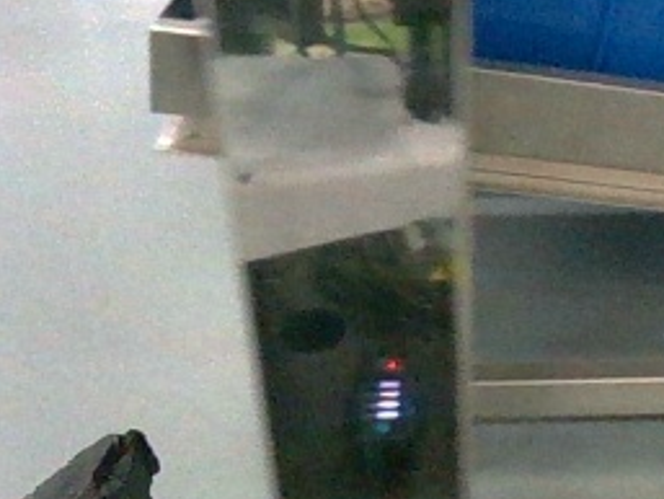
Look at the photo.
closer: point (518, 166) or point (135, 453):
point (135, 453)
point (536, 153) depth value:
823 mm
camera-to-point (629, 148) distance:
813 mm
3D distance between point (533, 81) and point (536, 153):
66 mm
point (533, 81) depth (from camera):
784 mm
